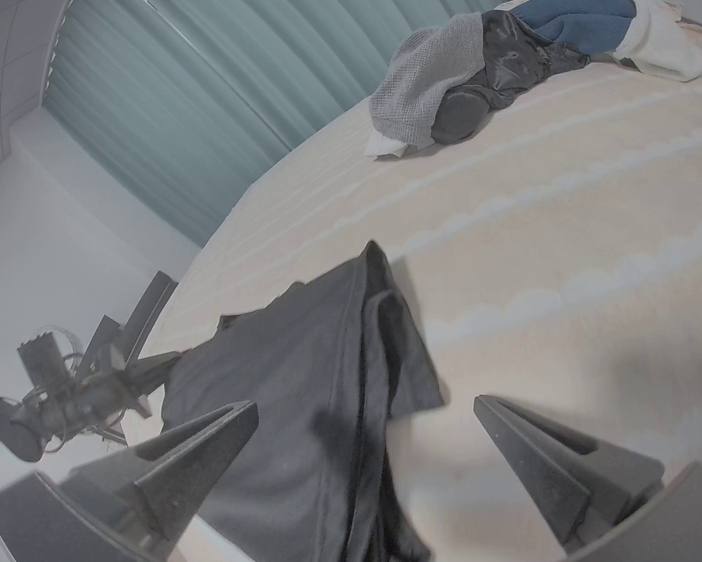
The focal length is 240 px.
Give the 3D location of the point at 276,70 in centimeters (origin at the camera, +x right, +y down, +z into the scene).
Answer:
(-43.4, -120.0, 106.1)

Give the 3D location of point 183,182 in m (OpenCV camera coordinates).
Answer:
(-1.434, -0.834, 1.708)

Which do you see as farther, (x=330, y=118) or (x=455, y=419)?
(x=330, y=118)

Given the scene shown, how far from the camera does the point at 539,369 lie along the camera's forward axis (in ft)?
0.26

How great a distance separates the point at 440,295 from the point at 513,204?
8.1 centimetres

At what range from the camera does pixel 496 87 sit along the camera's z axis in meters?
0.20

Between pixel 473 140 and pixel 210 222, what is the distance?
2.38 m

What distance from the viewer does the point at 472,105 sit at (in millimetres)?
195

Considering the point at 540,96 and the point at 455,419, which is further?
the point at 540,96

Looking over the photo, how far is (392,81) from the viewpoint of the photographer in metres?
0.21

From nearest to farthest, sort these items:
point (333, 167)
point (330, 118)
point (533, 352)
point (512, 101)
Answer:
point (533, 352) → point (512, 101) → point (333, 167) → point (330, 118)

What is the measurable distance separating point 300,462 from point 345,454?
0.03 m

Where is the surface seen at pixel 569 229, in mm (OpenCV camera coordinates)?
(120, -29, 100)

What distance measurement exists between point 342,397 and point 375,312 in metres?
0.05

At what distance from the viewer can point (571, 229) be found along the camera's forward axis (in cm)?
10.0

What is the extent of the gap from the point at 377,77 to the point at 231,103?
0.92 meters

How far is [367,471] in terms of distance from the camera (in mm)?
92

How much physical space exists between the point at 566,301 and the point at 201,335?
454 mm

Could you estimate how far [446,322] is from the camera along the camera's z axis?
0.12 metres

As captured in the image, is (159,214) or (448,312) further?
(159,214)

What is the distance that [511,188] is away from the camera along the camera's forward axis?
143 mm

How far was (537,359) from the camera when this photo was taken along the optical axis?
8.3 centimetres

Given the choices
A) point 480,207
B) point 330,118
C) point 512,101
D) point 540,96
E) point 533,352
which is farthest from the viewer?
point 330,118
